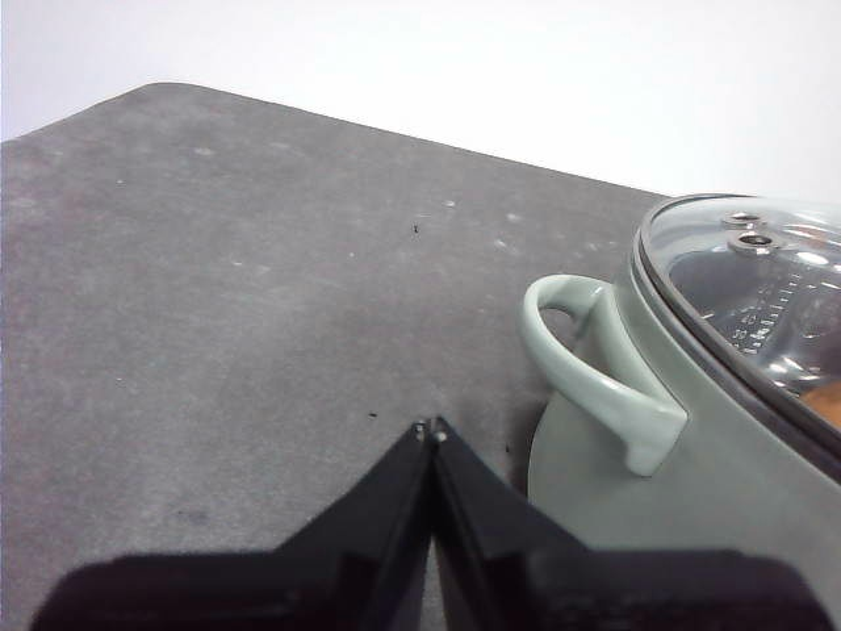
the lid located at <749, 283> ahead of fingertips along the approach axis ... 14.9 centimetres
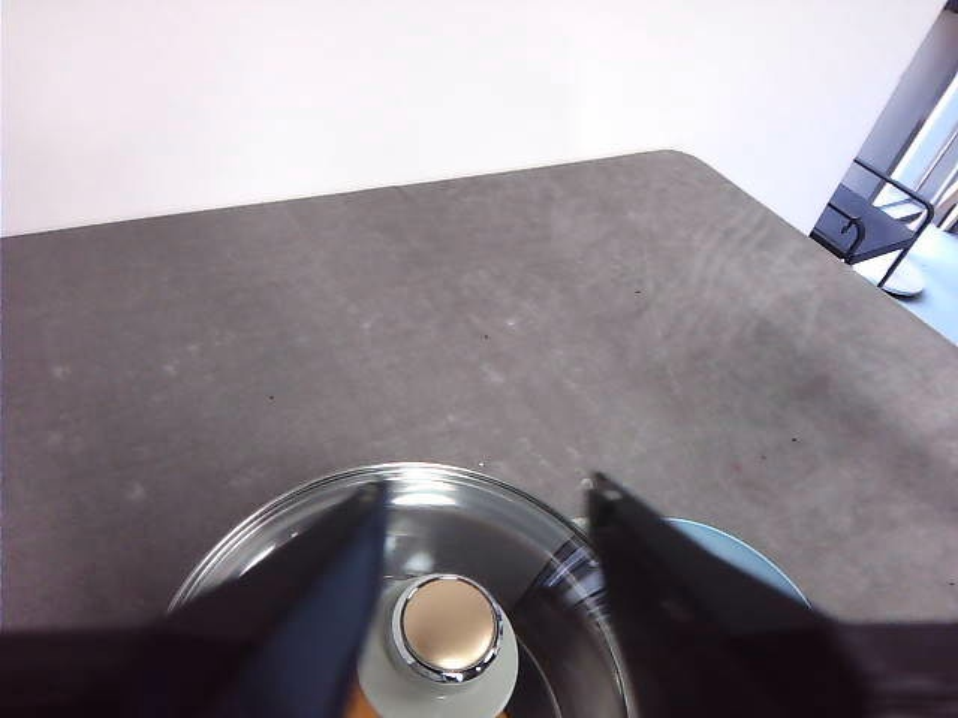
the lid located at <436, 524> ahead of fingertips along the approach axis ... 22.8 centimetres
